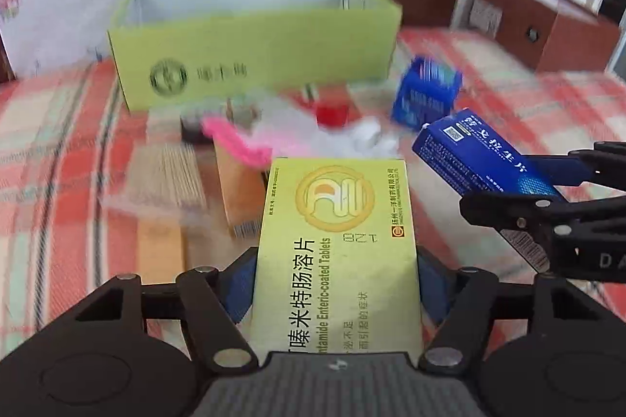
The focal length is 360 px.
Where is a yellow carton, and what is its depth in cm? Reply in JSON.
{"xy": [337, 286], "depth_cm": 12.9}
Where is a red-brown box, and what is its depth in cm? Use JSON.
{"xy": [536, 23], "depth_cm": 45.8}
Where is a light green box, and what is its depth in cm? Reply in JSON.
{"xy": [230, 32], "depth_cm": 28.7}
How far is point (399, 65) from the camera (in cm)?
43.0
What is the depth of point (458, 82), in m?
0.325
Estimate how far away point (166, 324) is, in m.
0.177
